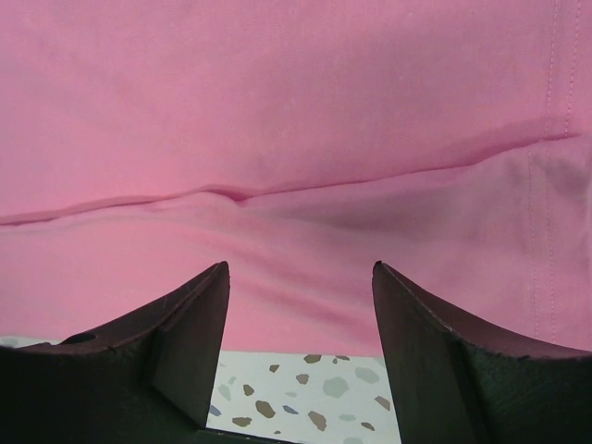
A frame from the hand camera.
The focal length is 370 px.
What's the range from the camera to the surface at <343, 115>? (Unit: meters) 0.158 m
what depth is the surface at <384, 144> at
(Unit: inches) 6.3 in
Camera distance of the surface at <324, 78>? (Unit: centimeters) 15.3 cm
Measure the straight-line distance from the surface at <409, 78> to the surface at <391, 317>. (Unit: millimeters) 94 mm
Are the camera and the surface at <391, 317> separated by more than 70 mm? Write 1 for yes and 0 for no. 1
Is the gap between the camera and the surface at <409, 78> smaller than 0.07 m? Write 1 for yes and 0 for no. 0
